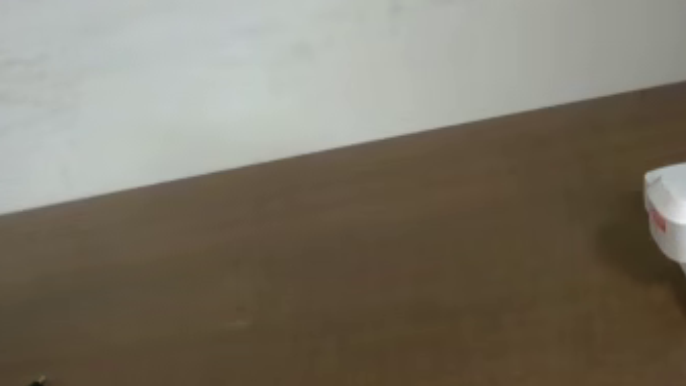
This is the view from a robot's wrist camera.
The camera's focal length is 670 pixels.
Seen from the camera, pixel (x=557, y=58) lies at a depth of 58.7 cm.
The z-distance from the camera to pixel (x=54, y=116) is 64.4 cm.
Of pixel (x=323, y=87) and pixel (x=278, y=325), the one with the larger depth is pixel (x=323, y=87).
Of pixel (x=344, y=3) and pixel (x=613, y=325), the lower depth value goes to pixel (x=613, y=325).
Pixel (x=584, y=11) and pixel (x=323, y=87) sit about 23.4 cm from each other.
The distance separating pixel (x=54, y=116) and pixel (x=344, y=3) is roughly 30.0 cm.
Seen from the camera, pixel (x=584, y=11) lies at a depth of 56.7 cm.
